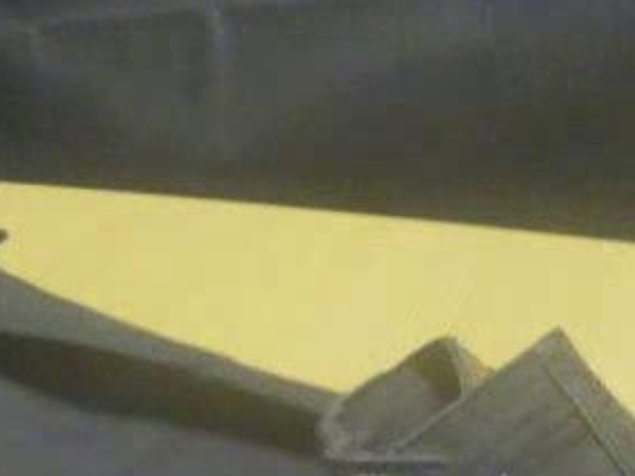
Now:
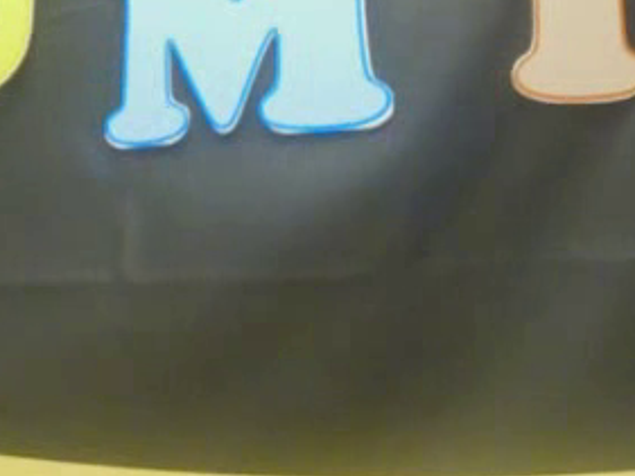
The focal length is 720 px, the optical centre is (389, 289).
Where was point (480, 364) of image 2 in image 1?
out of view
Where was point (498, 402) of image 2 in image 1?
out of view
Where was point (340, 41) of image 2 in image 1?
out of view
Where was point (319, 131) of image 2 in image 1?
out of view
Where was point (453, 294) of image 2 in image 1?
out of view
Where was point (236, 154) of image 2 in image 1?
out of view
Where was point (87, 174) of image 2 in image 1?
out of view
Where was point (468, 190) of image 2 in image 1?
out of view
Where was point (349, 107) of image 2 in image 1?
out of view
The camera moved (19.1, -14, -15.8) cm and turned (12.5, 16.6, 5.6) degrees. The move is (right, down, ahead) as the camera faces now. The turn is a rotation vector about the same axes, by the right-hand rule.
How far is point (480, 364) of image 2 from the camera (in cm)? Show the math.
In image 1: out of view, so can't triangulate
Estimated depth ≈ 76.7 cm
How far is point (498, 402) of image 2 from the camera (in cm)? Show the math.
In image 1: out of view, so can't triangulate
Estimated depth ≈ 77.2 cm
